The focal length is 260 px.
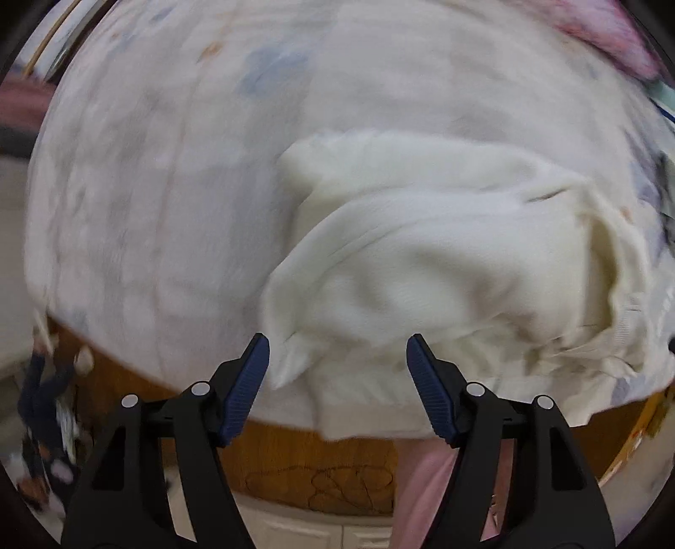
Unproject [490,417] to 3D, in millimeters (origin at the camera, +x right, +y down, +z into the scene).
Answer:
(46, 44, 60)

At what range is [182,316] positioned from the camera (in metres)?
0.23

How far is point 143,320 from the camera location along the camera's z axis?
0.749 feet

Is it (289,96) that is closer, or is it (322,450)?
(289,96)

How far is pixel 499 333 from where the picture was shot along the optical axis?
0.20 m

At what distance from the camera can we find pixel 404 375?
0.21m

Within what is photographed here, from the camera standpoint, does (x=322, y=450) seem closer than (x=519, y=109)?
No

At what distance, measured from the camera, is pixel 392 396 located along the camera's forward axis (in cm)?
21.3

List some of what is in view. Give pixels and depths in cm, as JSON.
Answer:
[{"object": "cream-white waffle-knit garment", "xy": [422, 254], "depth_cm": 14.5}]

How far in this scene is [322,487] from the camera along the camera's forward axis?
36.22 inches

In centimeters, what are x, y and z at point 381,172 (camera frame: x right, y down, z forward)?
(3.4, -8.1, 19.7)

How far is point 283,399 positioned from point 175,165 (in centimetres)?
26.7

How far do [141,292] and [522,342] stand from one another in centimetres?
39.6

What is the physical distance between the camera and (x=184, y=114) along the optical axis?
0.21 m

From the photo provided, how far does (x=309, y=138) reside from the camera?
205 millimetres

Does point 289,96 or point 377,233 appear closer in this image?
point 377,233

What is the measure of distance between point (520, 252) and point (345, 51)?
259mm

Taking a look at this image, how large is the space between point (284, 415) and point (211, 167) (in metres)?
0.26
